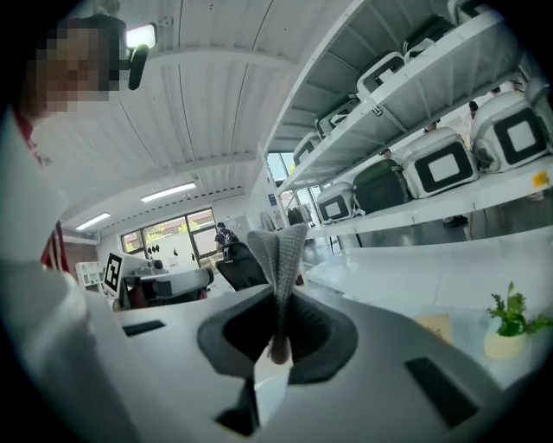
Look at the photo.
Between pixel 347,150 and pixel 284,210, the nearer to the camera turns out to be pixel 347,150.
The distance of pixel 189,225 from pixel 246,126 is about 3.40 m.
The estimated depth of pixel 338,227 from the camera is 0.65 m.
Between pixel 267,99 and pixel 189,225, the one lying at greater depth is pixel 189,225.
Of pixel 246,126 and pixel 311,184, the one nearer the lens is pixel 311,184.
